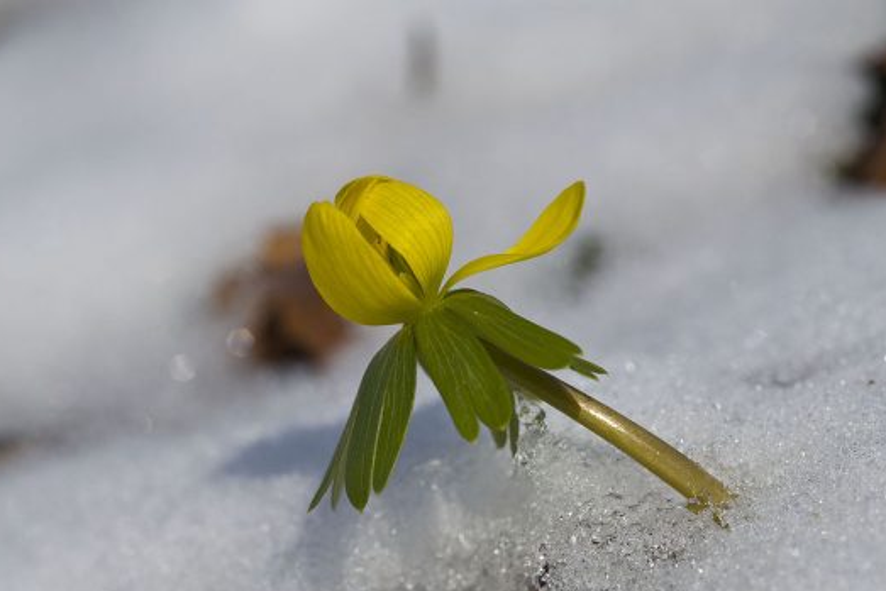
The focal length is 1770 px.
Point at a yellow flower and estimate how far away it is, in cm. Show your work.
Position in the image: (454, 339)
Opposite edges: (305, 227), (715, 508)
Apparent span = √((715 - 305)² + (508 - 227)²) = 497 px
Physical span ≈ 5.4 cm
Distance from the camera = focal length · physical span / apparent span = 1770 · 5.4 / 497 = 19.2 cm
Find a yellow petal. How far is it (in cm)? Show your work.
Position in the image: (534, 236)
Opposite edges: (444, 288), (583, 200)
Apparent span = √((583 - 444)² + (288 - 200)²) = 165 px
Physical span ≈ 1.8 cm
Distance from the camera = focal length · physical span / apparent span = 1770 · 1.8 / 165 = 19.3 cm
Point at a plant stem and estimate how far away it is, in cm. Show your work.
Position in the image: (619, 434)
Opposite edges: (487, 347), (729, 503)
Apparent span = √((729 - 487)² + (503 - 347)²) = 288 px
Physical span ≈ 3.2 cm
Distance from the camera = focal length · physical span / apparent span = 1770 · 3.2 / 288 = 19.7 cm
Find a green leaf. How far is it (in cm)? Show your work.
Position in the image: (373, 425)
Opposite edges: (334, 505), (410, 331)
Apparent span = √((410 - 334)² + (505 - 331)²) = 190 px
Physical span ≈ 2.1 cm
Distance from the camera = focal length · physical span / apparent span = 1770 · 2.1 / 190 = 19.6 cm
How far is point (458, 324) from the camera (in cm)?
19.6
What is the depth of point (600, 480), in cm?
21.6
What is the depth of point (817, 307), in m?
0.260
